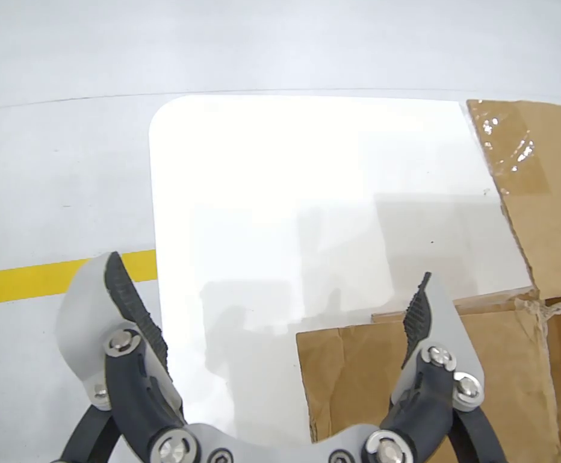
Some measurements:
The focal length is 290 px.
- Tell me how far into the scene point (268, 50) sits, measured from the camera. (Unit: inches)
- Depth: 50.4 inches.
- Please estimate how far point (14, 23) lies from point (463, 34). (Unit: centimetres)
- Roughly 213.8 centimetres.
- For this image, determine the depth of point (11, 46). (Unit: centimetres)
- Estimated at 109.5 centimetres.
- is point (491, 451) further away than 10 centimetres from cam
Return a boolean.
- False
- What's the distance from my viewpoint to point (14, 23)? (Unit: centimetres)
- About 113.1 centimetres.
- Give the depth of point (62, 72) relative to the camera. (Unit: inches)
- Approximately 43.0 inches.
